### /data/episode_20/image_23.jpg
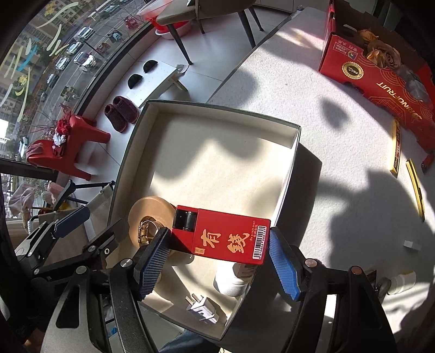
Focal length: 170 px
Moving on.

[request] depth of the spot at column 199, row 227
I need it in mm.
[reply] 106
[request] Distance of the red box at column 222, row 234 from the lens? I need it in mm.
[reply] 105
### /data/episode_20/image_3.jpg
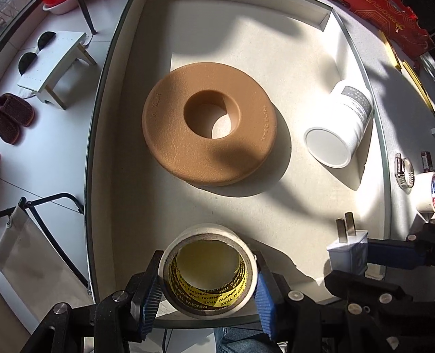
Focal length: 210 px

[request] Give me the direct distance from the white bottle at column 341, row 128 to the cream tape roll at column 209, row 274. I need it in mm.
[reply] 122
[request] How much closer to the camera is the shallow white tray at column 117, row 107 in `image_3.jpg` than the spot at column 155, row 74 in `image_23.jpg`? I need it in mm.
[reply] 548
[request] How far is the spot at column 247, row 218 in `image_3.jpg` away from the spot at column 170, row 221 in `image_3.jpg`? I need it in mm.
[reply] 49
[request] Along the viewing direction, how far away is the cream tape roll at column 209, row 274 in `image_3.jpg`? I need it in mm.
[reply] 113
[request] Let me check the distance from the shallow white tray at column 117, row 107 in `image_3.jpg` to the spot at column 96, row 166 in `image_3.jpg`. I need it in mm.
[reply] 50
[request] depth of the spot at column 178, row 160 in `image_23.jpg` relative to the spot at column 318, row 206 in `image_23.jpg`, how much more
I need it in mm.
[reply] 36
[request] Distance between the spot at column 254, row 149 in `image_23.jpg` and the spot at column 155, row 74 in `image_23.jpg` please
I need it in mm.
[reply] 800
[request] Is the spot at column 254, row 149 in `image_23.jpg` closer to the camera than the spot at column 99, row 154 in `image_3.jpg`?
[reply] No.
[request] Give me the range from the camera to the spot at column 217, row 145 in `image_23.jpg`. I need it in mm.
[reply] 202
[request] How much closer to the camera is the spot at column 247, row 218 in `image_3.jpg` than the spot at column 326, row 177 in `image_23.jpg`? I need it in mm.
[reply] 44
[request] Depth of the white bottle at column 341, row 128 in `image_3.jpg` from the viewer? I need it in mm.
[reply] 112
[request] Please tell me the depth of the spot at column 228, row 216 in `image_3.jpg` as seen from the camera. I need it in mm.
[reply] 129
